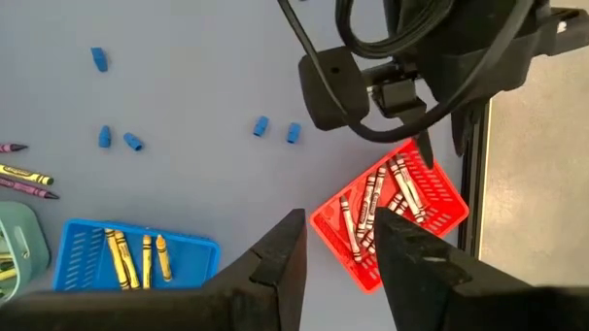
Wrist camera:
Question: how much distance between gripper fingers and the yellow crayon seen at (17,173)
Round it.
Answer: 0.41 m

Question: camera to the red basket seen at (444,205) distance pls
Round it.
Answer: 0.39 m

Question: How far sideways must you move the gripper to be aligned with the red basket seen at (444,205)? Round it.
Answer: 0.15 m to the right

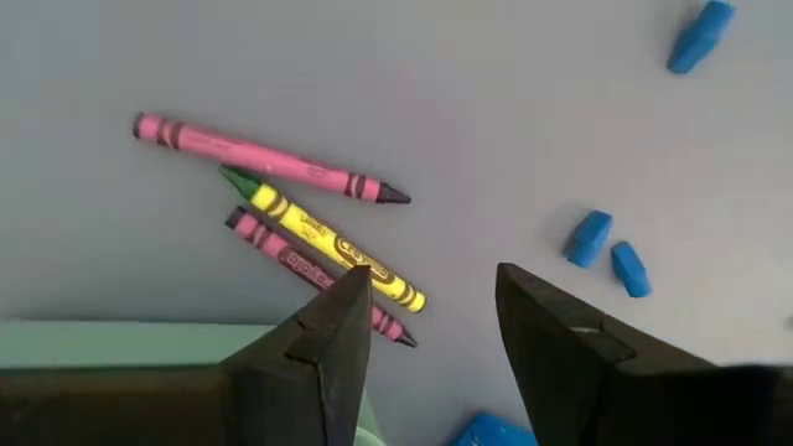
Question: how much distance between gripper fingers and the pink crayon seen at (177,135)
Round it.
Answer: 0.09 m

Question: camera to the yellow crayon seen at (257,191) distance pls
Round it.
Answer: 0.14 m

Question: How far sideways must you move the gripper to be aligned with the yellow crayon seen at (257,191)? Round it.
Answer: 0.06 m to the left

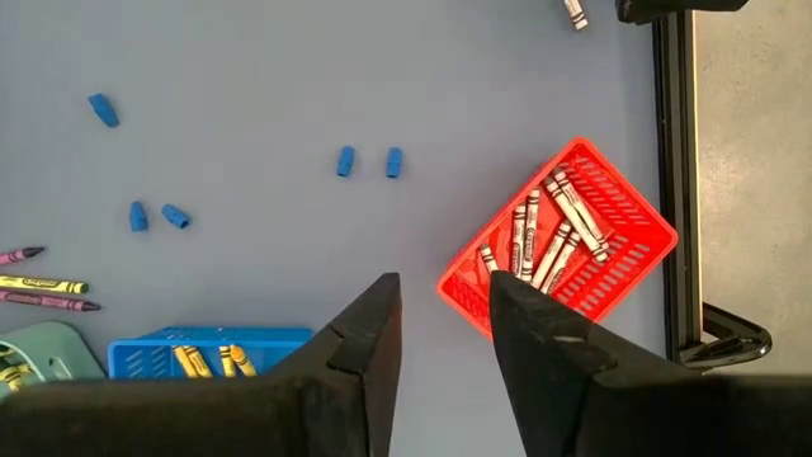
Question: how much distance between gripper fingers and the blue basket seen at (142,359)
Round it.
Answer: 0.32 m

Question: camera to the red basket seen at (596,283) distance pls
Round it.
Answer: 0.33 m

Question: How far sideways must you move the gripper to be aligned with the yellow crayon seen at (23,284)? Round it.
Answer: 0.32 m to the left

